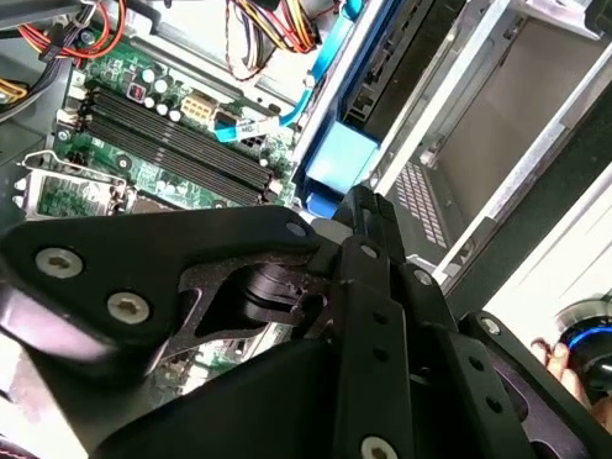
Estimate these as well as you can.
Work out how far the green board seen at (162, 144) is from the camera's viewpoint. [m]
0.349 metres

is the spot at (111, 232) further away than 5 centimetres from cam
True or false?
True

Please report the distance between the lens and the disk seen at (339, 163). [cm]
20.3 centimetres

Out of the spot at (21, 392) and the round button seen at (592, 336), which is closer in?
The spot at (21, 392)

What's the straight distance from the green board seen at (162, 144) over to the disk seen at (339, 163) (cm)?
18.8 centimetres

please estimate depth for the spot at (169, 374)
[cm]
42.7 centimetres

